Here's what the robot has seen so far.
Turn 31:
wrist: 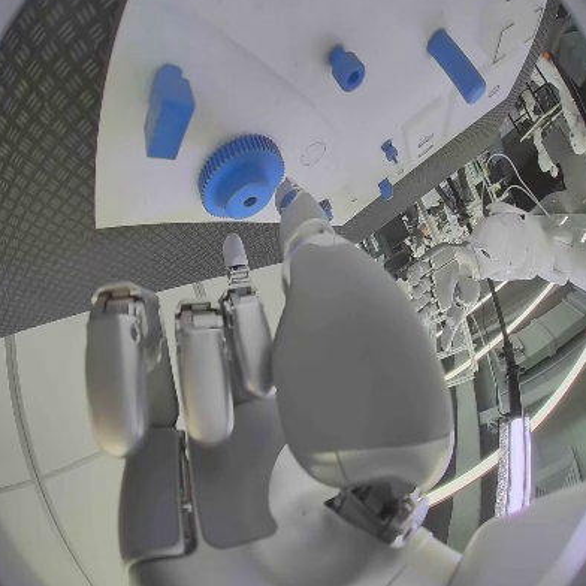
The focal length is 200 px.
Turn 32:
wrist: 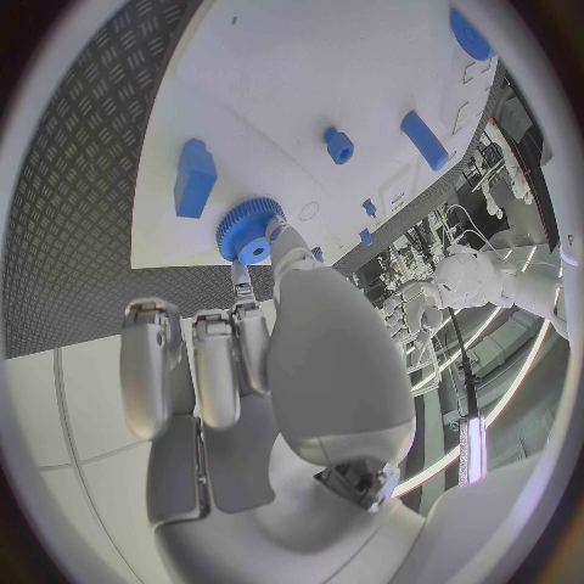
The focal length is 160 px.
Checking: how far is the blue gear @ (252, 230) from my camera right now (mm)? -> 118 mm
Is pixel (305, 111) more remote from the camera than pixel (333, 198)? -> no
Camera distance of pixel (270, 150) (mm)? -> 84 mm
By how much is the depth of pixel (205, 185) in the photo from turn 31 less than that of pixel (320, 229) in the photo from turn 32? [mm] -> 99 mm
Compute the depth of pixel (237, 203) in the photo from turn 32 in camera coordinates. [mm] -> 110 mm
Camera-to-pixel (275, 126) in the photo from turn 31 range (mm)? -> 109 mm
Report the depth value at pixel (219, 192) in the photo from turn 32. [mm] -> 94 mm
